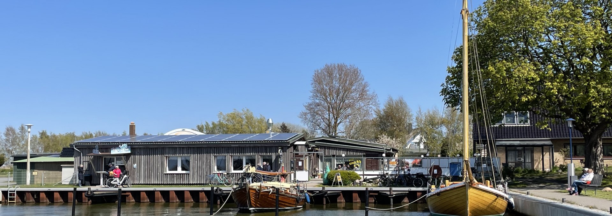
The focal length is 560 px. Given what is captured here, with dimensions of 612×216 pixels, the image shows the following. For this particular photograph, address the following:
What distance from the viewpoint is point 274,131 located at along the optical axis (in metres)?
72.4

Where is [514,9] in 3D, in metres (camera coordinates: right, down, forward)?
(10.11, -4.81, 27.03)

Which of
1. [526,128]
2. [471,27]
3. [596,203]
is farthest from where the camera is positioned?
[526,128]

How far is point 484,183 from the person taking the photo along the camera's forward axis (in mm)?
22234

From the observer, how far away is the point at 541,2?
27.8m

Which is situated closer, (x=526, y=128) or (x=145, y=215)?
(x=145, y=215)

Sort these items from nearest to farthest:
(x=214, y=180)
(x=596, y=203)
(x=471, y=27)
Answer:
(x=596, y=203) < (x=471, y=27) < (x=214, y=180)

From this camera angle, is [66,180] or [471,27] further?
[66,180]

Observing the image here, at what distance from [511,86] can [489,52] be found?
3.59 metres

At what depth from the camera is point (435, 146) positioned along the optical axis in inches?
2324

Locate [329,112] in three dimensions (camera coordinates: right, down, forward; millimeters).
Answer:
(2367, 424, 57031)

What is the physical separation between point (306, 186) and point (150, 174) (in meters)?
10.1

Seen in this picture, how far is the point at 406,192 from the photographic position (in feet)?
91.6

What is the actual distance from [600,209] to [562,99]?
13.7 m

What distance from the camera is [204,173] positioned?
3234cm

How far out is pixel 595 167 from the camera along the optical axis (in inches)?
1126

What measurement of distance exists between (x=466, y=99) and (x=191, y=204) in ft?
50.8

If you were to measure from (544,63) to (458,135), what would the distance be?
31.3 metres

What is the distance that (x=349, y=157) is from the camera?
36.2 m

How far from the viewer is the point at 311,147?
116 ft

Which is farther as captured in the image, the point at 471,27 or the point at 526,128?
the point at 526,128

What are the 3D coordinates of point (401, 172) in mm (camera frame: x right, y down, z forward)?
(5727, 3901, 33406)

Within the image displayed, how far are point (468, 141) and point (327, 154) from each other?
59.5 feet
